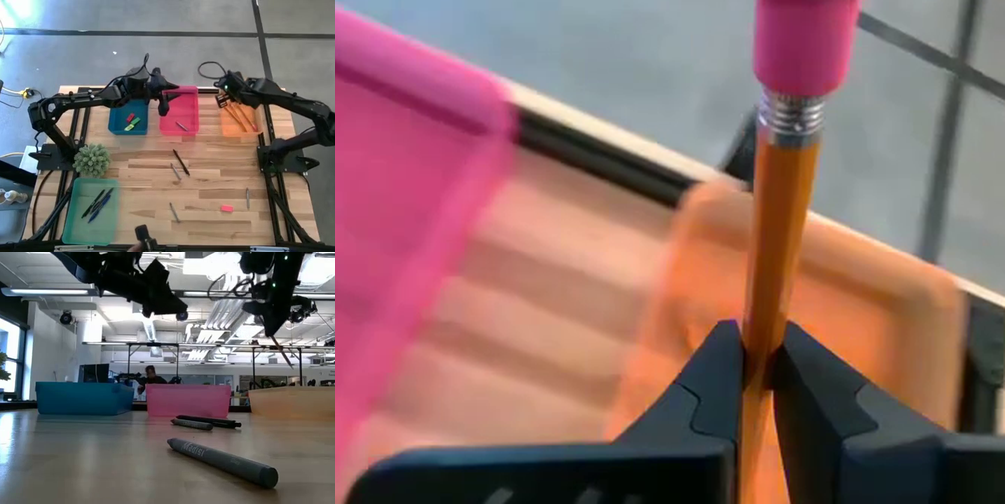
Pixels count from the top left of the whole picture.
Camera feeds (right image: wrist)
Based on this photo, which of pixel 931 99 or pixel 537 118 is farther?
pixel 931 99

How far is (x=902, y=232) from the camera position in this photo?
1486mm

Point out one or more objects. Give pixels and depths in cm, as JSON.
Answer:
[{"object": "pencil", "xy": [780, 213], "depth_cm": 7.0}]

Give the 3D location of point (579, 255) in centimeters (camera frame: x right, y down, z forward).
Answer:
(-5.9, 0.3, 33.3)

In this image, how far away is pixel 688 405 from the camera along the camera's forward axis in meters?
0.068

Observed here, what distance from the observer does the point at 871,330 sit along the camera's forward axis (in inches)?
13.67

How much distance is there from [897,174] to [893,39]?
586mm

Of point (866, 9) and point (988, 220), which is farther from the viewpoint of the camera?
point (866, 9)

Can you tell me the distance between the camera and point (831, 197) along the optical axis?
4.860ft

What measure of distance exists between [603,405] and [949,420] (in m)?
0.216

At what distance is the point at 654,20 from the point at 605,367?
5.000 ft

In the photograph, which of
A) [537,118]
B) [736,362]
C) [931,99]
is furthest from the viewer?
[931,99]

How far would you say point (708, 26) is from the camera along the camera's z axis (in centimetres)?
163.2

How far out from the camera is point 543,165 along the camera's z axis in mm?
349

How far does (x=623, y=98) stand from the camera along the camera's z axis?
147.6cm

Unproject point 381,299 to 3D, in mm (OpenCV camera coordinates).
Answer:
(-170, 28, 304)

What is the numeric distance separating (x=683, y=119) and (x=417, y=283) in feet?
4.149

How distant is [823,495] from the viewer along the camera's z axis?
65mm
